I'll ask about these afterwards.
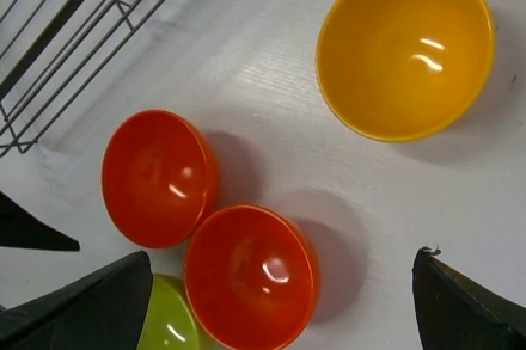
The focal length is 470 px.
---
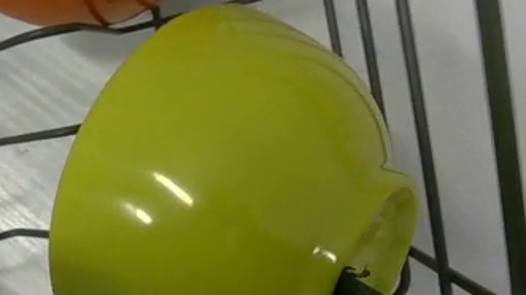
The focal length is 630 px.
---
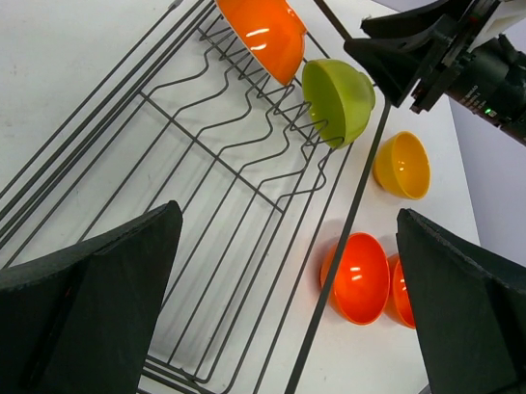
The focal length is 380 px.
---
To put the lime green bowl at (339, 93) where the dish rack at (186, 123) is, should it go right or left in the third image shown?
left
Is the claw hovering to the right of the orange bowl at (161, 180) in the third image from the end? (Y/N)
Y
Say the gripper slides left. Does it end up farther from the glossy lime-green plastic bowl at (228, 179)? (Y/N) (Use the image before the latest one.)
Y
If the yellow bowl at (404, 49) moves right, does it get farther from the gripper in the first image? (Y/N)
Y
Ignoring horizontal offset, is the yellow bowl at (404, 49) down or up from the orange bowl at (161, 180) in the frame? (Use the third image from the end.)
up
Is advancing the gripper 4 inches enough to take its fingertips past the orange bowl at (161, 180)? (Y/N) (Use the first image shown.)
N
